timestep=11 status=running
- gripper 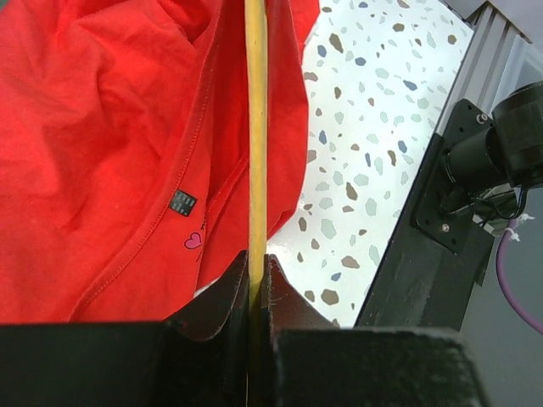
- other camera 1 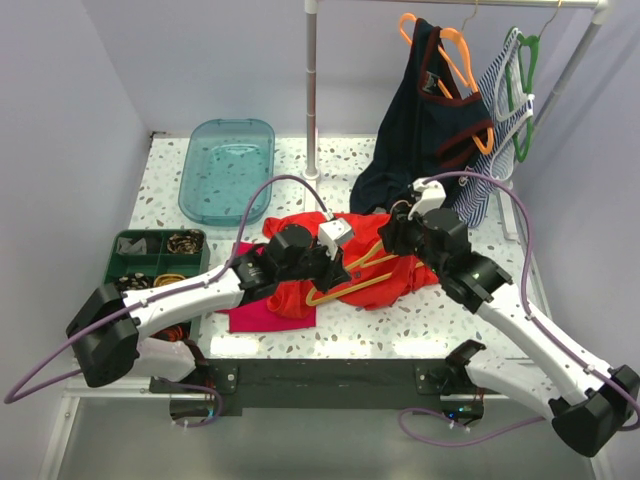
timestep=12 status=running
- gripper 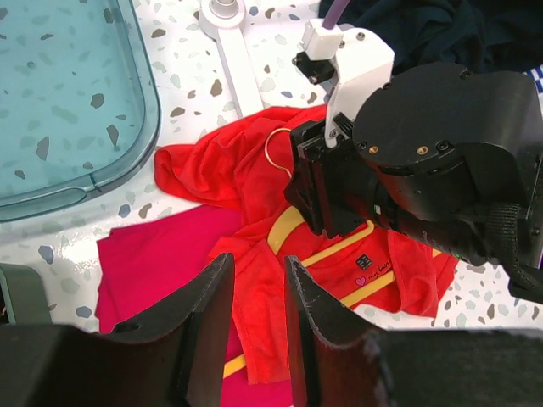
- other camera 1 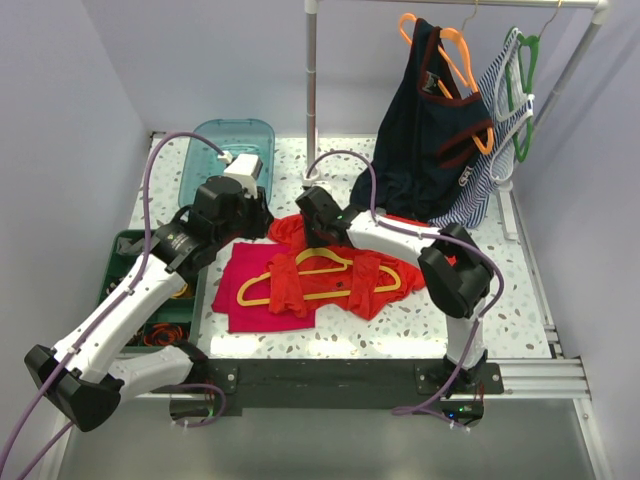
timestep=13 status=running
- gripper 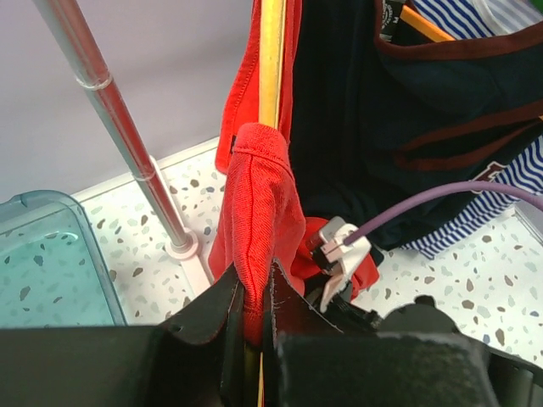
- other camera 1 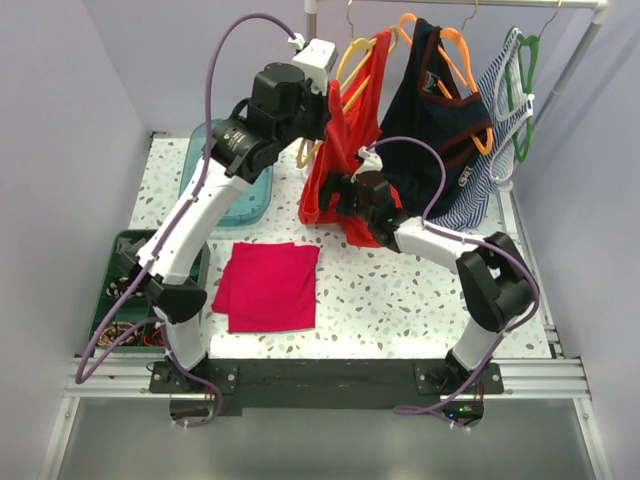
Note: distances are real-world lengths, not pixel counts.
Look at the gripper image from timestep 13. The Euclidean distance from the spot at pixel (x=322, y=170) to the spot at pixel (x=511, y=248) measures 38.3 cm.
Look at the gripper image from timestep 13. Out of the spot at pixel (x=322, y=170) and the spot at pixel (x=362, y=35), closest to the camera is the spot at pixel (x=362, y=35).
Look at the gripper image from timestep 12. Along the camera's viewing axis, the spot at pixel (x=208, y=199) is 38.1 cm out.
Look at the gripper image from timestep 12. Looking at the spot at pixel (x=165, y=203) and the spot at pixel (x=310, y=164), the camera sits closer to the spot at pixel (x=310, y=164).
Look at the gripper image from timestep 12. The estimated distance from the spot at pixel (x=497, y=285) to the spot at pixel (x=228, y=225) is 38.3 cm.
